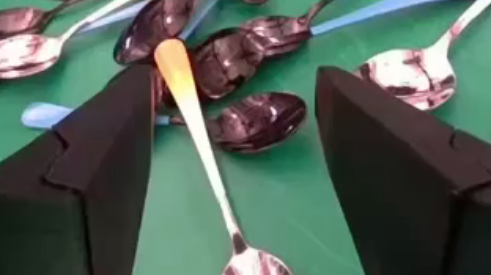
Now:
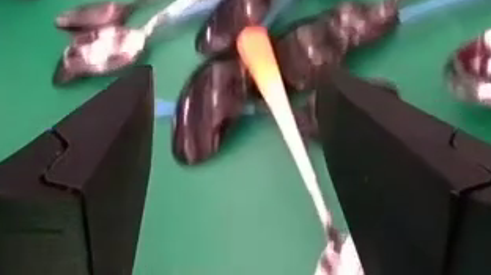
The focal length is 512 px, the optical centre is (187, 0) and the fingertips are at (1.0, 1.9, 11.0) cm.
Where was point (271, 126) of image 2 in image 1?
[184, 137]
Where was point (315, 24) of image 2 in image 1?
[232, 37]
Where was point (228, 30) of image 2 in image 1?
[147, 40]
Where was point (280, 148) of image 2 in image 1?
[193, 159]
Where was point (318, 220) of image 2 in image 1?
[226, 230]
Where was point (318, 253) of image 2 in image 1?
[224, 263]
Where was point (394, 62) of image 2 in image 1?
[304, 75]
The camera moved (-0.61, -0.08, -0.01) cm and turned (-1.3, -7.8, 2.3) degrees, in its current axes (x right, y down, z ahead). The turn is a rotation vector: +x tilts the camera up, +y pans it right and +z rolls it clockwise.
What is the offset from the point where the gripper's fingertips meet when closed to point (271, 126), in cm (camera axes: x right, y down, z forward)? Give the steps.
Match in image 1: (184, 137)
Lens distortion: small
Corrected for the turn = (184, 137) rotated by (1.3, 7.8, -2.3) degrees = (259, 124)
Parallax in x = 259 - 271 = -12 px
Pixels from centre = 259 - 187 = 72 px
Depth = (focal length * move right - pixels from centre * move ahead) / parallax = (512 * (-0.61) - 72 * (-0.01)) / (-12) = (-312.32 - (-0.72)) / (-12) = -311.6 / (-12) = 26.0 cm
Right of the camera = (x - centre x) * depth / focal length = (271 - 187) * 26.0 / 512 = 4.3 cm
Down from the camera = (y - centre y) * depth / focal length = (126 - 0) * 26.0 / 512 = 6.4 cm
Offset = (right, down, depth) - fingertips = (4.3, 6.4, 26.0) - (1.0, 1.9, 11.0) = (3.3, 4.5, 15.0) cm
Is that point where the fingertips would close? no
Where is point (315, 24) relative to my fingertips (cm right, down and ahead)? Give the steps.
Match in image 1: (232, 37)
Lens distortion: small, but there's too little parallax to triangulate reliably
Estimated depth: about 28.4 cm
Right of the camera = (x - centre x) * depth / focal length = (315 - 187) * 28.4 / 512 = 7.1 cm
Down from the camera = (y - centre y) * depth / focal length = (24 - 0) * 28.4 / 512 = 1.3 cm
Offset = (right, down, depth) - fingertips = (7.1, 1.3, 28.4) - (1.0, 1.9, 11.0) = (6.1, -0.6, 17.4) cm
Is that point where the fingertips would close? no
